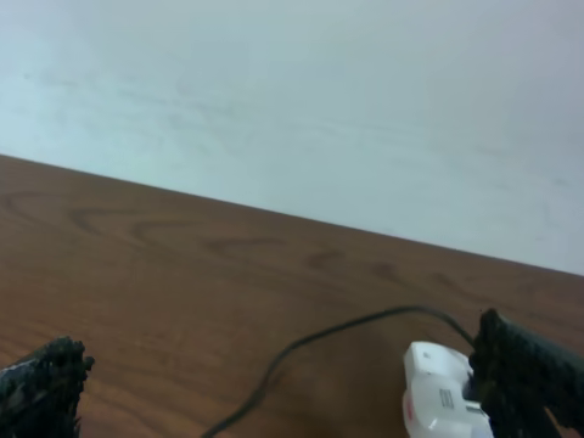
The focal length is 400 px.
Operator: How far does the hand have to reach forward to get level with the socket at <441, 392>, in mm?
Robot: 160 millimetres or so.
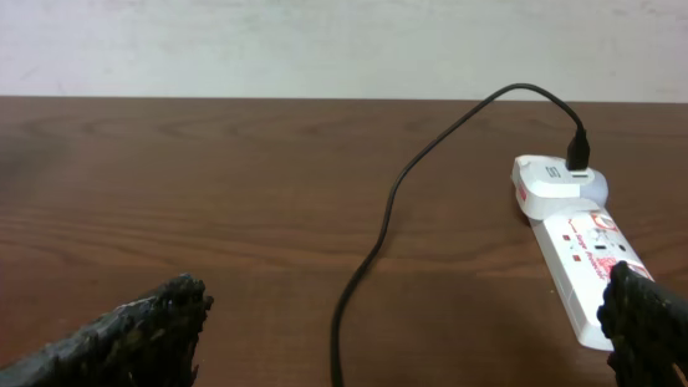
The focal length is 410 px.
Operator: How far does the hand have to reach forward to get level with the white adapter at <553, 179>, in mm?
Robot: 212 millimetres or so.
